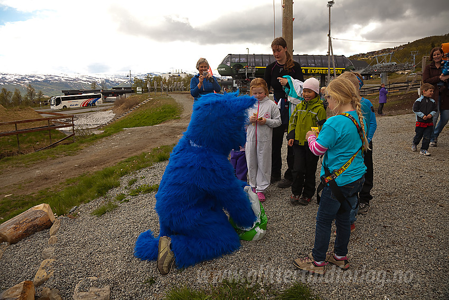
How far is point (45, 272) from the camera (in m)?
2.959
